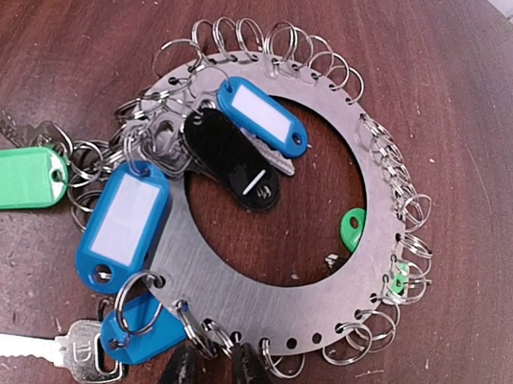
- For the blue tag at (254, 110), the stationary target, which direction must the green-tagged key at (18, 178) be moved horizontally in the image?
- right
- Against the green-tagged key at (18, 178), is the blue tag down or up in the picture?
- up
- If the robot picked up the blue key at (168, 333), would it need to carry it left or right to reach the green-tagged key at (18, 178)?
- left
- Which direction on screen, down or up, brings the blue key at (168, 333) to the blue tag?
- up
